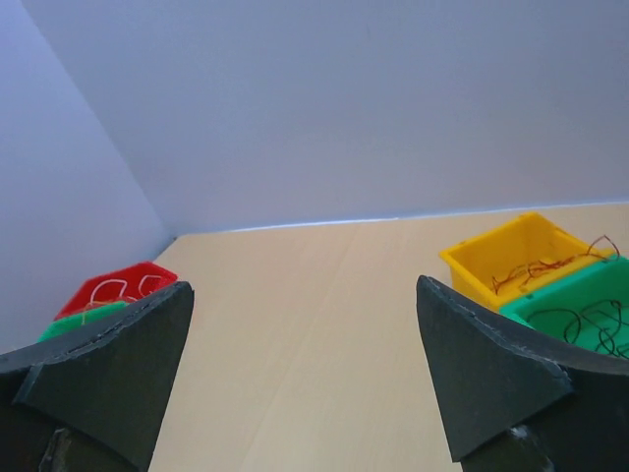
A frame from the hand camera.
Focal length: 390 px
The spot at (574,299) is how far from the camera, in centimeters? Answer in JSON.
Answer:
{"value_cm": 38}
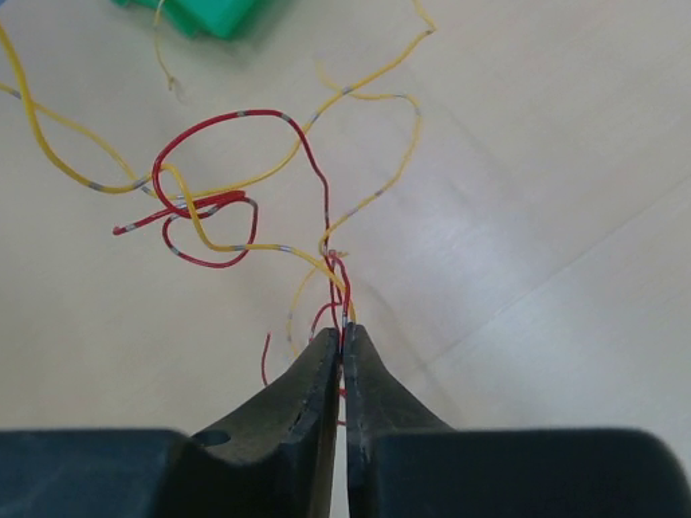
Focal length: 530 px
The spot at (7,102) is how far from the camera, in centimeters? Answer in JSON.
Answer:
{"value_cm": 44}
